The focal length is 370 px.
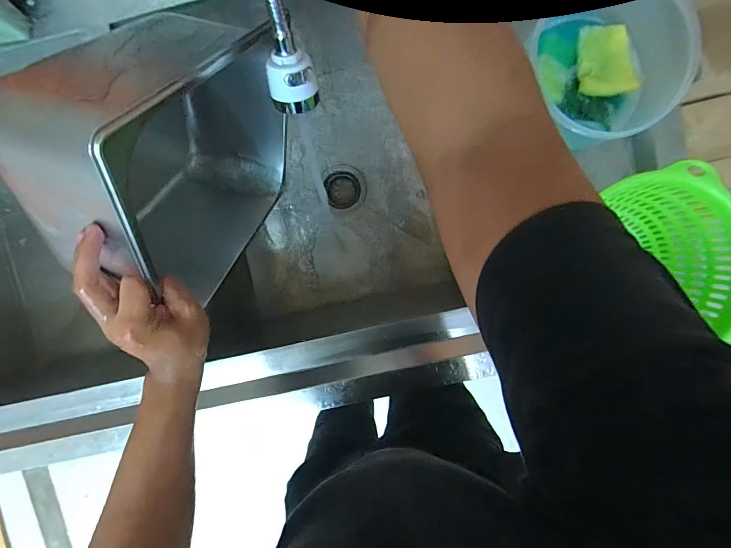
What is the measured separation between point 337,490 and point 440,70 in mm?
369

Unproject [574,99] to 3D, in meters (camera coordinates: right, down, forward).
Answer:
(0.256, -0.213, 0.448)

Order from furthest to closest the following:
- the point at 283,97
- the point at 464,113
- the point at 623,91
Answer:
1. the point at 623,91
2. the point at 283,97
3. the point at 464,113

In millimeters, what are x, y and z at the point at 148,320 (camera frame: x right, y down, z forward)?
(-186, 39, 313)

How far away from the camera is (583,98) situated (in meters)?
0.449

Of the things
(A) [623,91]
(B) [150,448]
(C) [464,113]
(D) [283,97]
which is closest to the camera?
(C) [464,113]

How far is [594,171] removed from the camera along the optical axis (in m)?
0.497

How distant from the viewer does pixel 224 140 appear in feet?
1.819

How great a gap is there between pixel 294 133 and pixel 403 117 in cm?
60.0

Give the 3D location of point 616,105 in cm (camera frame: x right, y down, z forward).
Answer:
(30.9, -20.8, 45.1)

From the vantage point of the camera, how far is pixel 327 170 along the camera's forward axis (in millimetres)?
826

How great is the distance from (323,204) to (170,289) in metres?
0.526

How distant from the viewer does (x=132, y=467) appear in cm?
33.2

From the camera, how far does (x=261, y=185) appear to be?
59.5 cm

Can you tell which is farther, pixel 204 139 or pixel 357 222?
pixel 357 222

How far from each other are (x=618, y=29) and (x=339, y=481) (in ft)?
1.963

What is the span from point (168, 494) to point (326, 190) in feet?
2.097

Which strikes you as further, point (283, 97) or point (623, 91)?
point (623, 91)

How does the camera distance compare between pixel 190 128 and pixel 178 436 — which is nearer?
pixel 178 436

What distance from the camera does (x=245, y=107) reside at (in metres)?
0.519

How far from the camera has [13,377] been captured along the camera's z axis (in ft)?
2.327

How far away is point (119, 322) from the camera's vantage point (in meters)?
0.307

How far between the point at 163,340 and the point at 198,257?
412 millimetres
